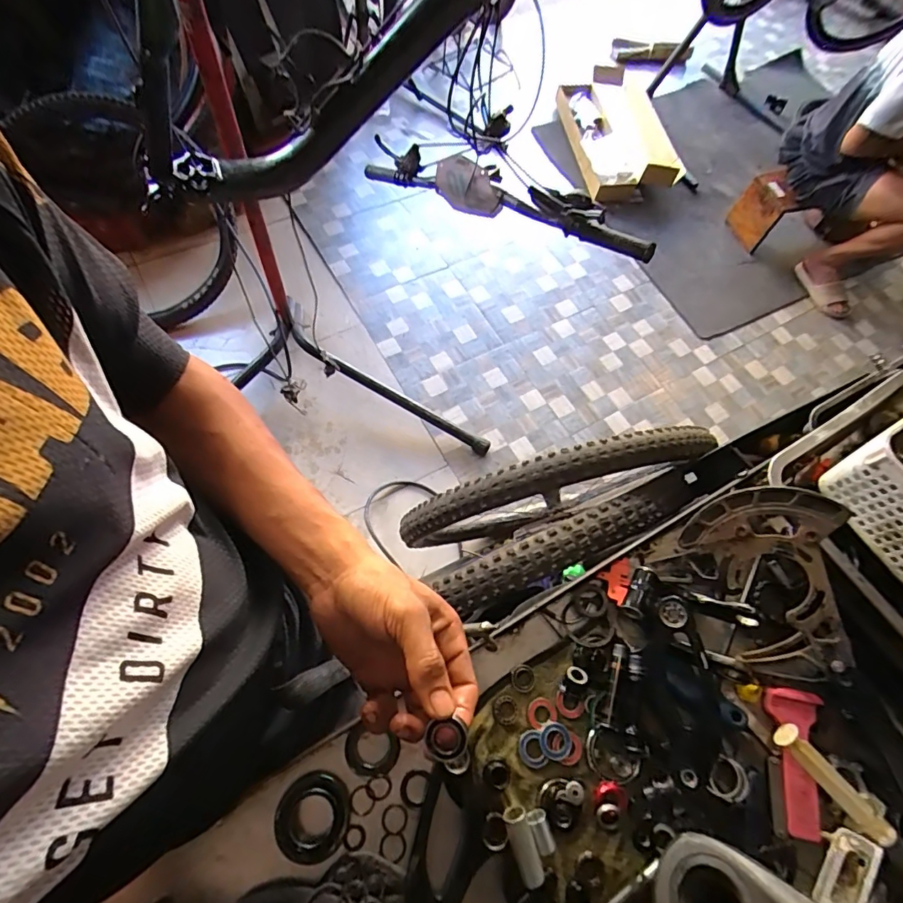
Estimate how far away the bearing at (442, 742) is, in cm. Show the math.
Opposite edges: (446, 717), (446, 761)
Real size ≈ 2.6 cm
Apparent size = 761 − 717 = 44 px
Focal length ≈ 490 px
Distance = focal length × real size / apparent size = 490 × 2.6 / 44 = 29.0 cm
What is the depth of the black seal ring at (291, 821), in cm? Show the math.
Opposite edges: (312, 771), (312, 864)
Real size ≈ 7.9 cm
Apparent size = 864 − 771 = 93 px
Distance = focal length × real size / apparent size = 490 × 7.9 / 93 = 41.6 cm
